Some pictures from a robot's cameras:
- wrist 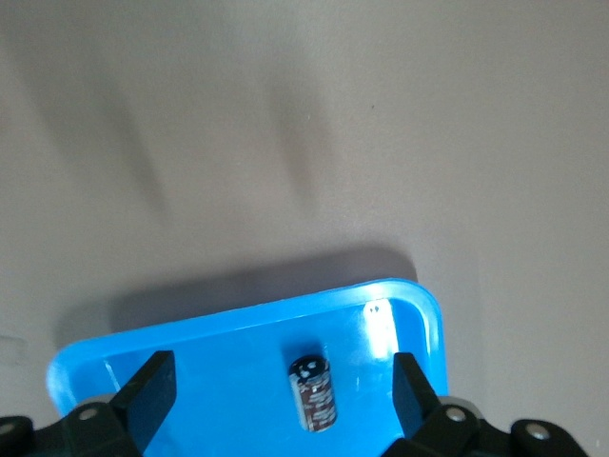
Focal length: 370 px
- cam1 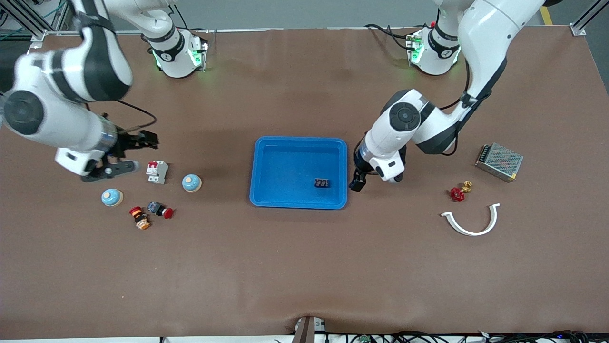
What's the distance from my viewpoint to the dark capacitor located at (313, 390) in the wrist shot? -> roughly 10.0 inches
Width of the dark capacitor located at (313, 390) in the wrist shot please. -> roughly 1.1 inches
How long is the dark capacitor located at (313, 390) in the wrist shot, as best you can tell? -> roughly 2.1 inches
